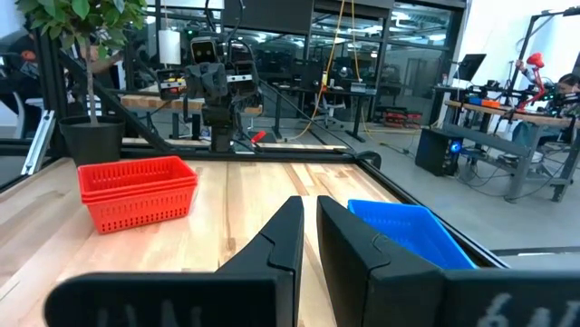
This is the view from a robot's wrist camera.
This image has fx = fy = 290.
- the point at (494, 59) camera depth: 382cm.
- the point at (524, 165) camera range: 276cm.
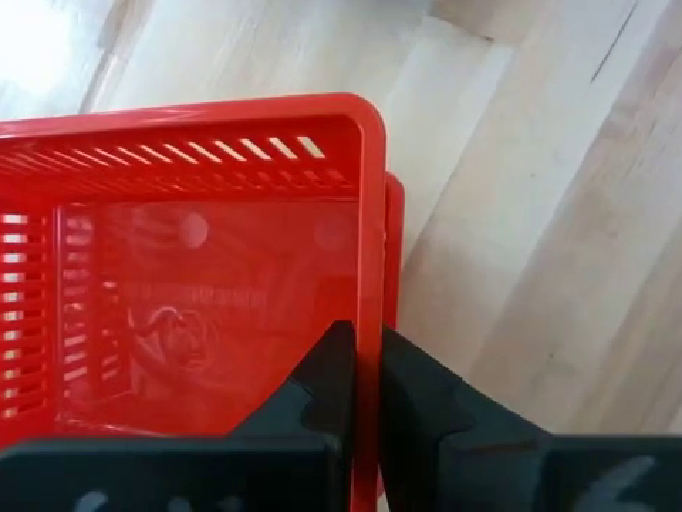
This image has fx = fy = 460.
- the point at (456, 380) camera depth: 8cm.
- the point at (20, 105) camera range: 25cm.
